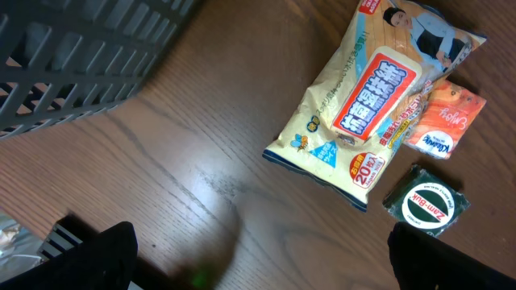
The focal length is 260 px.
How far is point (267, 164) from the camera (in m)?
0.323
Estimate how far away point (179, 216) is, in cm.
34.5
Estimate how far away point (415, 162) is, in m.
0.308
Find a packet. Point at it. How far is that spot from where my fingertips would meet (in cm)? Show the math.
Where the fingertips would meet: at (256, 238), depth ~ 9.5 cm
Packet: at (455, 105), depth ~ 26.4 cm
Forward = object depth - fingertip depth = 26.4 - 9.5 = 16.9 cm
Right of the fingertips ~ 20.1 cm
Down from the fingertips ~ -7.5 cm
Straight-line distance = sqrt(forward**2 + right**2 + down**2) = sqrt(16.9**2 + 20.1**2 + (-7.5)**2) = 27.3 cm
